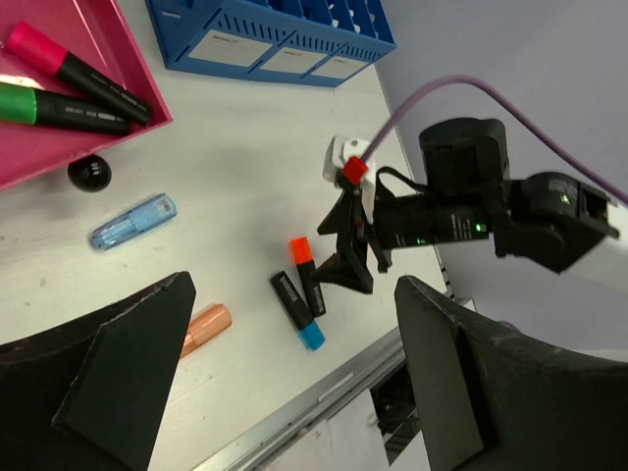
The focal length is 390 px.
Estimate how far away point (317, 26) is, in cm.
44.1
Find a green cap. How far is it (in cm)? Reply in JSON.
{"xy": [18, 103], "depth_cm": 26.5}
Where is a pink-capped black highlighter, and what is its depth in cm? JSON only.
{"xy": [26, 43], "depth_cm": 26.9}
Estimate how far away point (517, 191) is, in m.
0.349
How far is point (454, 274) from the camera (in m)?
0.828
